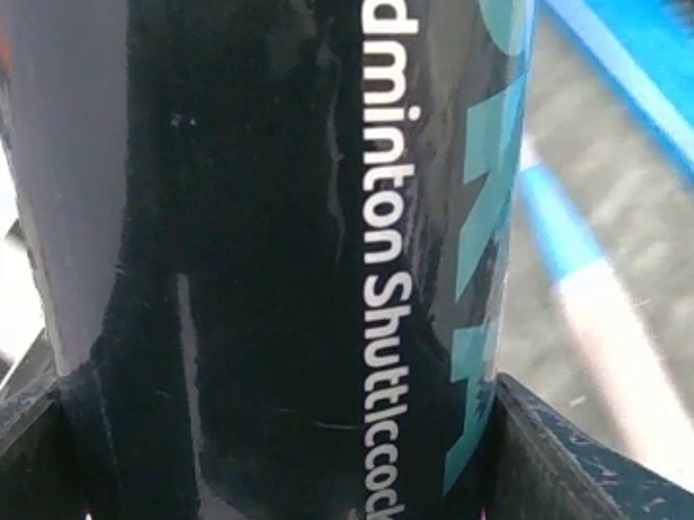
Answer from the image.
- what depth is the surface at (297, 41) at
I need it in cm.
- About 7.9 cm.
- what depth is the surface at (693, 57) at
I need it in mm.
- About 339 mm.
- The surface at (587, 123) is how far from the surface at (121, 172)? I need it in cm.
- About 29.8 cm.
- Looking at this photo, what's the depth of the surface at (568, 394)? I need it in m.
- About 0.344 m.
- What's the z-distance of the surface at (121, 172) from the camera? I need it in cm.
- About 8.6 cm.
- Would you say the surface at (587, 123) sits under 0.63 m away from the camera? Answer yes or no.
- Yes.
